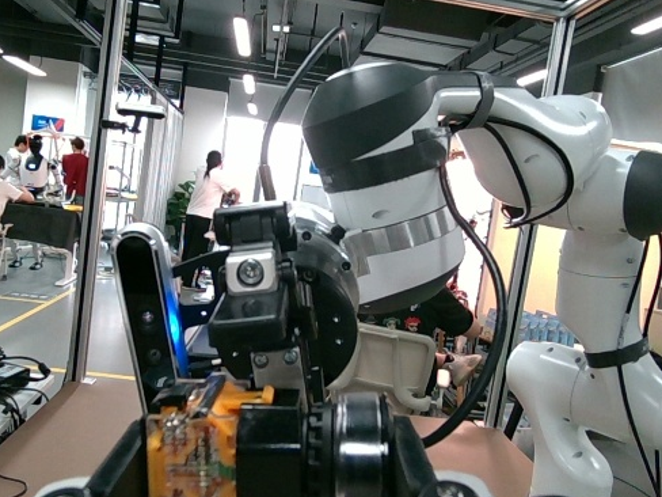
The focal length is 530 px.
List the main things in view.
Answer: Robot arm, gripper parts, cables, metal frame, chair, people, ceiling lights
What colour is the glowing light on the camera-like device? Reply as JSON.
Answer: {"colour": "blue"}
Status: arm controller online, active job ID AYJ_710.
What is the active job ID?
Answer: The active job ID is AYJ_710.
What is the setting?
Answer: It is an indoor robotics lab or workshop with people in the background.
Under 60 mm from the camera, the orange block at (x=194, y=454)? True or false?
Answer: false
